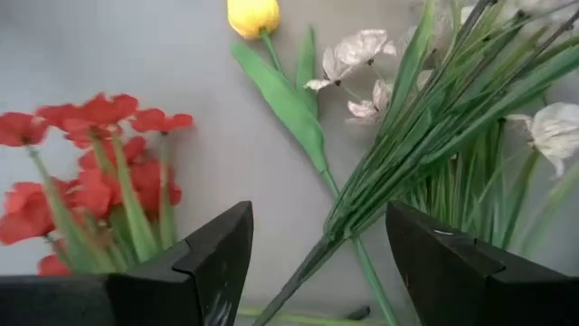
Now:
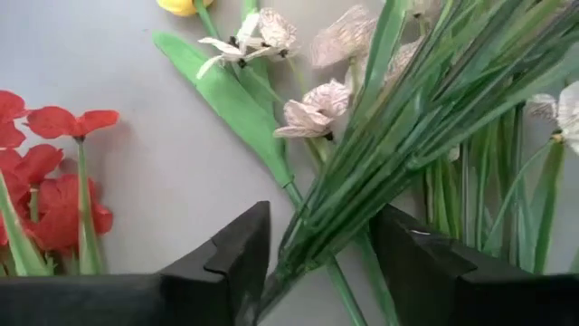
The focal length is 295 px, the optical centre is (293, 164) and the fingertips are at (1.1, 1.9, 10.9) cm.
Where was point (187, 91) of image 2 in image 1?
[250, 96]
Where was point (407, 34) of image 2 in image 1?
[426, 64]
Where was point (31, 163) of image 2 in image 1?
[127, 150]
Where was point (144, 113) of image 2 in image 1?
[213, 115]
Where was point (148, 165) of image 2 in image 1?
[211, 155]
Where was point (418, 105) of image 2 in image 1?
[429, 117]
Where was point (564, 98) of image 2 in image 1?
[538, 117]
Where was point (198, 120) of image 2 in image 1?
[254, 123]
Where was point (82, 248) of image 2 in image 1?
[161, 215]
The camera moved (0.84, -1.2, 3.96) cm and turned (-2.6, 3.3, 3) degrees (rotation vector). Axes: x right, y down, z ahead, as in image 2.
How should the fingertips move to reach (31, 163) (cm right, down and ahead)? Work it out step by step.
In image 1: (127, 150)
Lens distortion: small
Without the rotation = (127, 150) rotated by (2.6, -3.3, -3) degrees = (102, 145)
Parallax in x = 102 - 31 = 71 px
Pixels from centre = 102 - 293 = -191 px
Depth = (focal length · move right - pixels from centre · move ahead) / parallax = (295 · 0.84 - (-191) · 3.96) / 71 = (247.8 - (-756.36)) / 71 = 1004.16 / 71 = 14.1 cm
Right of the camera ≈ -12.7 cm
Down from the camera ≈ -0.1 cm
Offset = (right, down, depth) - fingertips = (-12.7, -0.1, 14.1) - (1.1, 1.9, 10.9) = (-13.8, -2.0, 3.2) cm
Is that point where the fingertips would close? no
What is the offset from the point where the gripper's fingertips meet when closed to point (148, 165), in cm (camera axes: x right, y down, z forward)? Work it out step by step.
In image 1: (211, 155)
Lens distortion: small
Without the rotation = (211, 155) rotated by (2.6, -3.3, -3) degrees = (191, 146)
Parallax in x = 191 - 148 = 43 px
Pixels from centre = 191 - 293 = -102 px
Depth = (focal length · move right - pixels from centre · move ahead) / parallax = (295 · 0.84 - (-102) · 3.96) / 43 = (247.8 - (-403.92)) / 43 = 651.72 / 43 = 15.2 cm
Right of the camera = (x - centre x) · depth / focal length = (148 - 293) · 15.2 / 295 = -7.5 cm
Down from the camera = (y - centre y) · depth / focal length = (165 - 164) · 15.2 / 295 = 0.1 cm
Offset = (right, down, depth) - fingertips = (-7.5, 0.1, 15.2) - (1.1, 1.9, 10.9) = (-8.6, -1.8, 4.3) cm
Is that point where the fingertips would close? no
